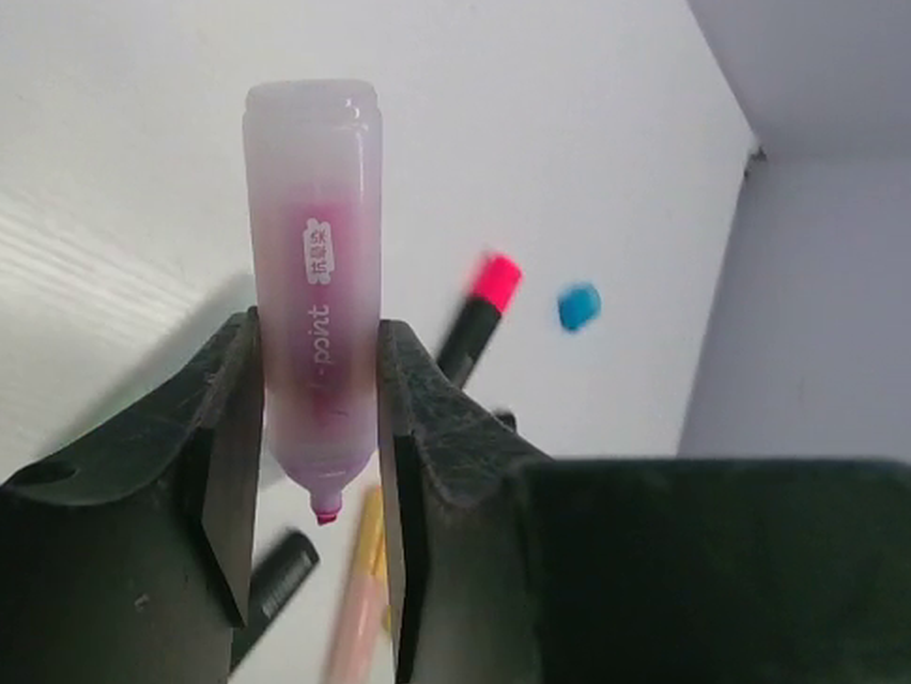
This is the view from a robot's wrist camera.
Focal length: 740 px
How wide must the gripper open to fit around the pastel purple pen near <314, 132>? Use millimeters.
22
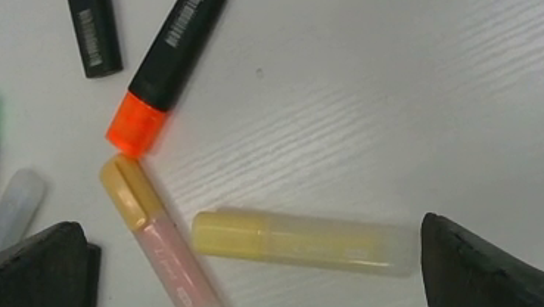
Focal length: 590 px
How wide must the gripper open to fit around the orange cap near <131, 133>? Use millimeters.
25
